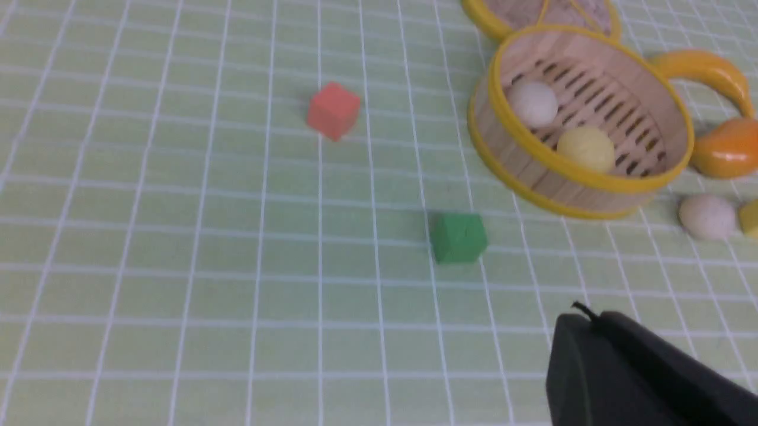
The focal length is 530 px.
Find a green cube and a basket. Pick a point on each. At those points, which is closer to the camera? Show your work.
Green cube: at (459, 235), depth: about 46.1 cm
Basket: at (617, 96), depth: about 61.0 cm
Depths: 46.1 < 61.0
Answer: green cube
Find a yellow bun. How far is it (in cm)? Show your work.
Pixel: (585, 145)
Edge pixels: (562, 133), (615, 160)
Size in pixels = sqrt((615 - 562)^2 + (160 - 133)^2) = 59 px
Real size: about 5.5 cm
Distance = focal length * real size / size in pixels = 530 * 5.5 / 59 = 49.4 cm
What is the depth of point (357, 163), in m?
0.52
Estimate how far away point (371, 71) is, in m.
0.60
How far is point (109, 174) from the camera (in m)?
0.45
